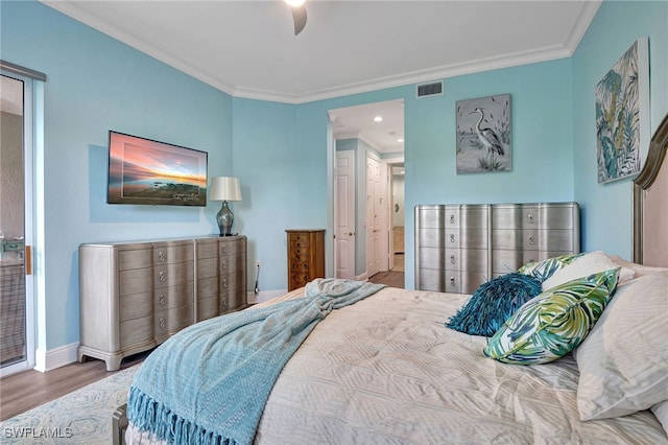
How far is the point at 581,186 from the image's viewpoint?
3.02 meters

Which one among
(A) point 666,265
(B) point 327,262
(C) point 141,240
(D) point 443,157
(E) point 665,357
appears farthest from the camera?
(B) point 327,262

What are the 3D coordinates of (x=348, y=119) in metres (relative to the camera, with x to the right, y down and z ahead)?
(0.21, -1.53, 4.90)

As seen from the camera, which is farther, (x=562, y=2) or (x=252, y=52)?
(x=252, y=52)

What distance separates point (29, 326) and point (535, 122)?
4.83 metres

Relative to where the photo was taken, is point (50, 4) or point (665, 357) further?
point (50, 4)

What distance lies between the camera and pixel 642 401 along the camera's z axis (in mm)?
778

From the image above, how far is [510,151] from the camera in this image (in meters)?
3.49

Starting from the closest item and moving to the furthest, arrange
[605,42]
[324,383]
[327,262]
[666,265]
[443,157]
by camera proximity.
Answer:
[324,383]
[666,265]
[605,42]
[443,157]
[327,262]

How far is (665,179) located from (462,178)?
2215mm

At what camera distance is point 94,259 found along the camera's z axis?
8.36 feet

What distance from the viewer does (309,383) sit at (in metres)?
1.05

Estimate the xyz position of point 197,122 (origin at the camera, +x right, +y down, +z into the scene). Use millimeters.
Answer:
(-1570, -1149, 3809)

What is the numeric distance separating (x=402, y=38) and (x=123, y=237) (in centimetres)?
316

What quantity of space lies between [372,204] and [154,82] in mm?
4167

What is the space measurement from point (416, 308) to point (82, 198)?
108 inches

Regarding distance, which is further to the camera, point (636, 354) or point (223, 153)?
point (223, 153)

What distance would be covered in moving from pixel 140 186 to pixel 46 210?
725 millimetres

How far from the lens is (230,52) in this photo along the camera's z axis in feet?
11.0

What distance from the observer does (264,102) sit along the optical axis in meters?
4.45

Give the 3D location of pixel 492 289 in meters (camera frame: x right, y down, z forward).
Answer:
(0.75, 0.32, 1.58)

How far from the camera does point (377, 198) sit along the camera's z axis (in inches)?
265

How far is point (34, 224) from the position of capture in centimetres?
247
